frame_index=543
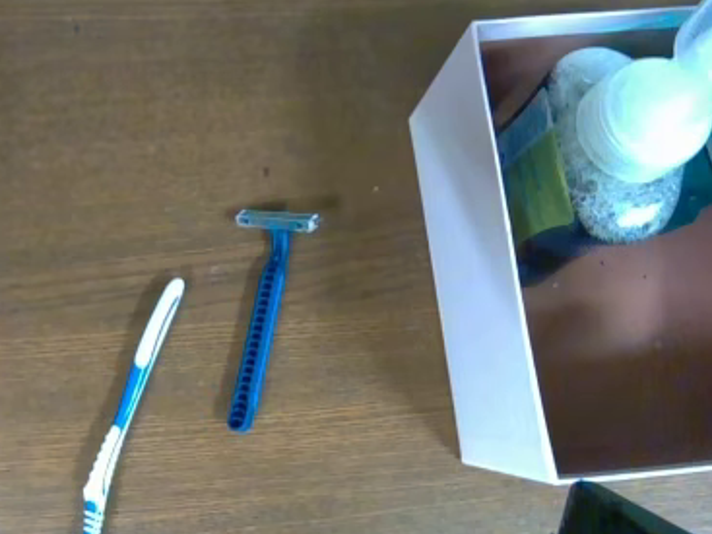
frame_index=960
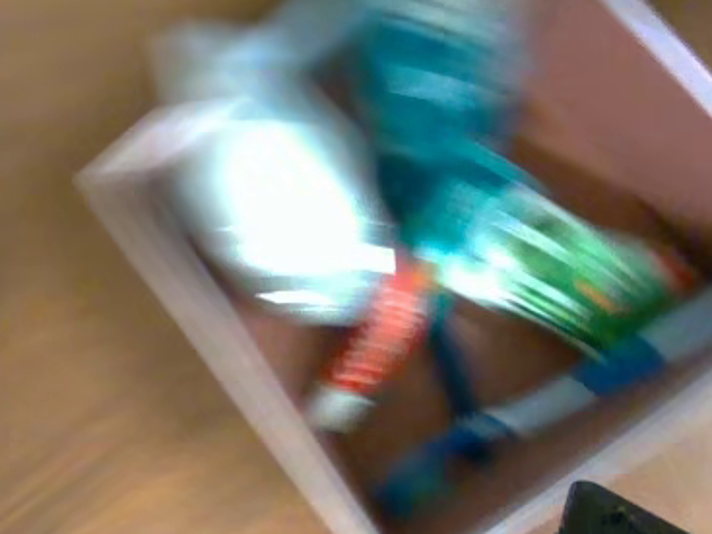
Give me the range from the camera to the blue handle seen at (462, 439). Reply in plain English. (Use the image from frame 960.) I'd estimate 31.4 cm.
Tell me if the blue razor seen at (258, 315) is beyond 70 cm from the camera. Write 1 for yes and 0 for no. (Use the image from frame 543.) 0
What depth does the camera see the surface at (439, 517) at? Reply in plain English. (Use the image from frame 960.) Somewhere near 27.7 cm.
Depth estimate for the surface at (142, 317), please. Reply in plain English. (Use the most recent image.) I'd estimate 32.4 cm.
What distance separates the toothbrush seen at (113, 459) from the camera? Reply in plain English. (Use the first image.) About 28.9 cm.
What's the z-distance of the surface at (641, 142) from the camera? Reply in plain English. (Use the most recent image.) About 30.1 cm.
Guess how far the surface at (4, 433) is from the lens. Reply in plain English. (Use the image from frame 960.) That's 31.5 cm.
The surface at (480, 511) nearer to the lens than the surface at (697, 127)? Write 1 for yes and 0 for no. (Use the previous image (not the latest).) 0
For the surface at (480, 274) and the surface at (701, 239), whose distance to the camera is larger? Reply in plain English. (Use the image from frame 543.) My answer is the surface at (701, 239).
